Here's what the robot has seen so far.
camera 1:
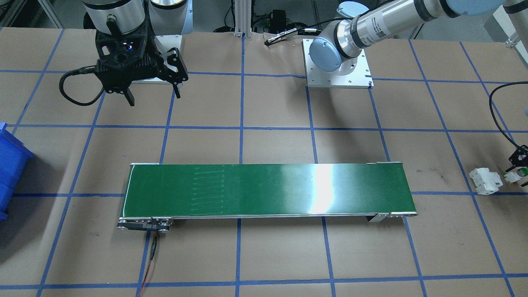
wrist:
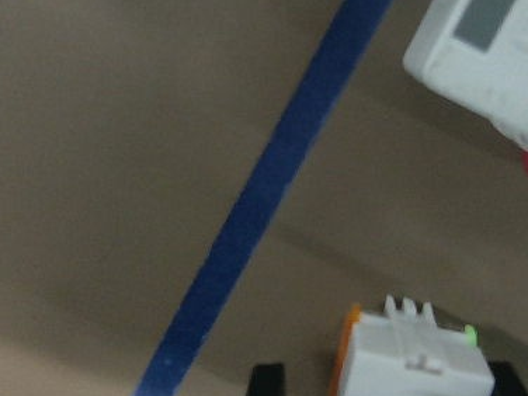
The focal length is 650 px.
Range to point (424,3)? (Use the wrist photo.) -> The estimated depth of point (424,3) from the camera is 155 millimeters.
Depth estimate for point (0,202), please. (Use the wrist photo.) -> From where the picture was taken, point (0,202) is about 180 millimeters away.
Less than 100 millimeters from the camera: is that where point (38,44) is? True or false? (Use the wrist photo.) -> false
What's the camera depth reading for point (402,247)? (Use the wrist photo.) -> The depth of point (402,247) is 172 millimeters.
